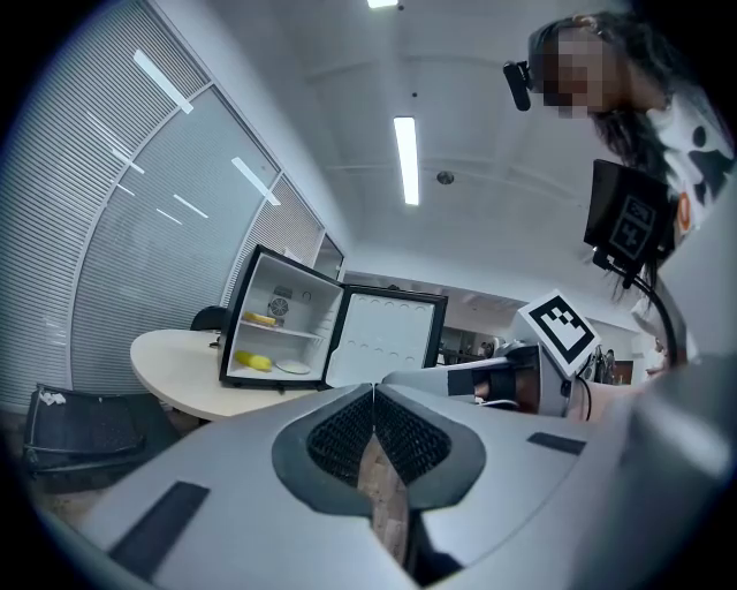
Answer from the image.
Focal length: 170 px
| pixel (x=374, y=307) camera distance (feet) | 2 |
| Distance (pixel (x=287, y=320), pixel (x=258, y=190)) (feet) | 4 |
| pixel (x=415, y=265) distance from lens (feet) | 10 |
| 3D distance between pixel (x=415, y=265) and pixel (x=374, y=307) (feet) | 8 |
